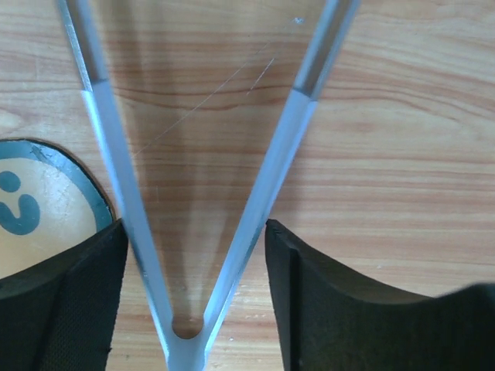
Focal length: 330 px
The Euclidean distance from the gripper fingertips to the round yellow smiley coaster at (10, 209) is 3.3 inches.
